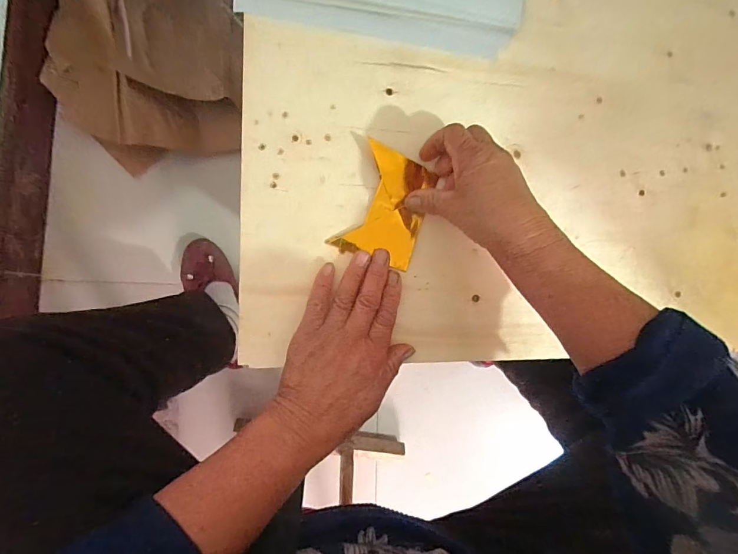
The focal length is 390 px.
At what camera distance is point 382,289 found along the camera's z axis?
328 mm

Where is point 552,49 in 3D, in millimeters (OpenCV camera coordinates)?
(186, -231, 393)

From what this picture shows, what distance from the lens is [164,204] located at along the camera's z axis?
27.83 inches

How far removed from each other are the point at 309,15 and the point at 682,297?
0.461 m

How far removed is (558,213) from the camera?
1.238ft

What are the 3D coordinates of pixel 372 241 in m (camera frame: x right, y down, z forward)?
(0.003, -0.032, 0.350)

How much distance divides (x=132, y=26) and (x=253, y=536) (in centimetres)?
76.6

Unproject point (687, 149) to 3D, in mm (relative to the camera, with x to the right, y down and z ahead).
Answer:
(338, -135, 409)

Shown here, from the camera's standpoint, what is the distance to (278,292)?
332 mm

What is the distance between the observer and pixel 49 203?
68.4 centimetres

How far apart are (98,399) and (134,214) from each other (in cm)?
48.0

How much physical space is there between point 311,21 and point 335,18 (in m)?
0.022

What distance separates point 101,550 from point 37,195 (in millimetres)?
645

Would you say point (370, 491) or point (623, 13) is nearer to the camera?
point (623, 13)

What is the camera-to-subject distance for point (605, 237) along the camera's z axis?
1.254 feet

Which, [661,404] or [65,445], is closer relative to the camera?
[661,404]

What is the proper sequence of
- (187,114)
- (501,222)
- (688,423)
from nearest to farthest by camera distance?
1. (688,423)
2. (501,222)
3. (187,114)

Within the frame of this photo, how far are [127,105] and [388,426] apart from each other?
74.2cm

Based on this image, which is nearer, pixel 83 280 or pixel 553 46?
pixel 553 46

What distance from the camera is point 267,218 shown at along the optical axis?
333 mm

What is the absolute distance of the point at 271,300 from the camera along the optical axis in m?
0.330

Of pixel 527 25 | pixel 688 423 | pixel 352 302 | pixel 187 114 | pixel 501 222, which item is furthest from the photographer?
pixel 187 114

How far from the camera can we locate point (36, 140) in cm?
65.4
